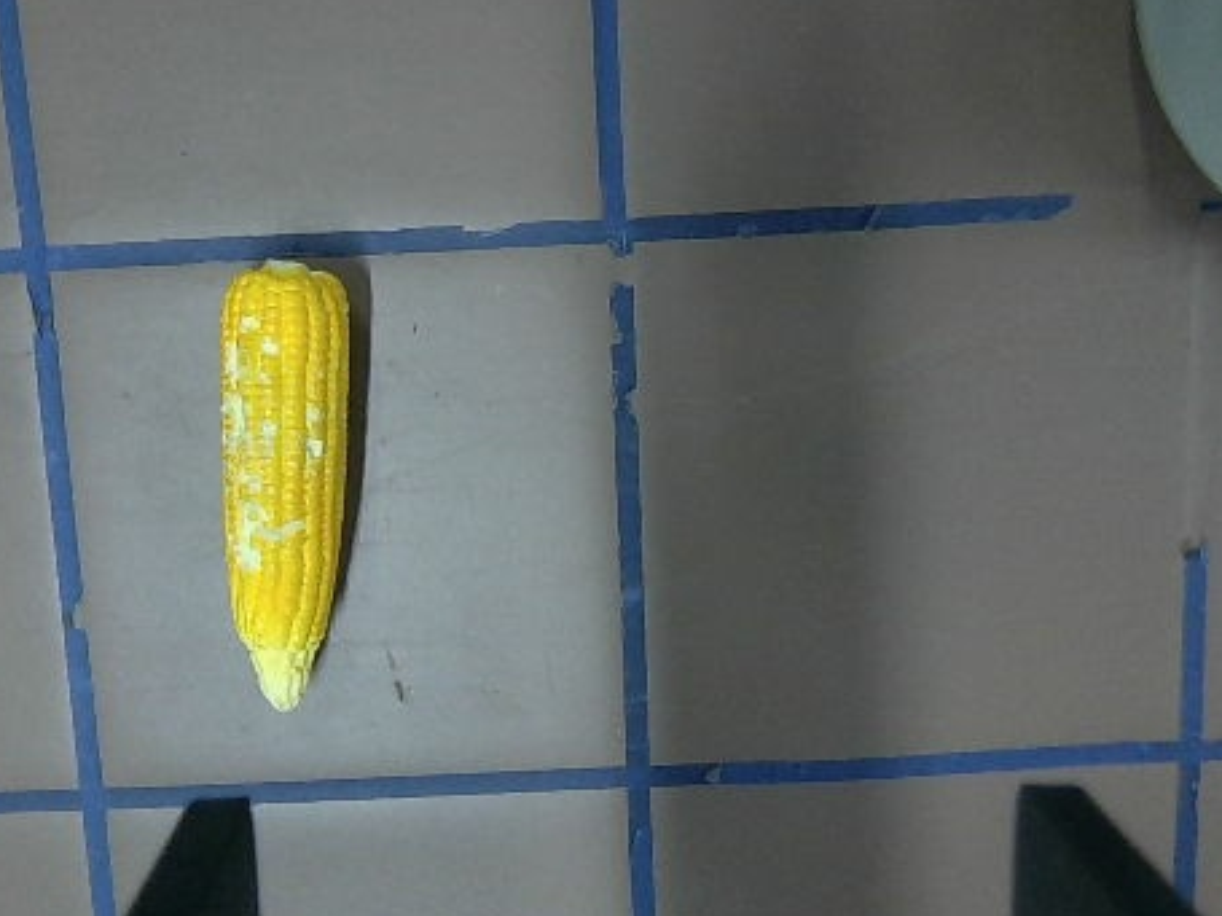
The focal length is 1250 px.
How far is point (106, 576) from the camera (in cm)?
52.8
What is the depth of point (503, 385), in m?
0.514
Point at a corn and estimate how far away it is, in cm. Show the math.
Location: (286, 310)
Edge pixels: (284, 264), (284, 710)
Size in the image = 710 − 264 = 446 px
True size ≈ 18.2 cm
Distance = focal length × true size / size in the image = 1250 × 18.2 / 446 = 51.0 cm
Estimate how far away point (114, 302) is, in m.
0.510
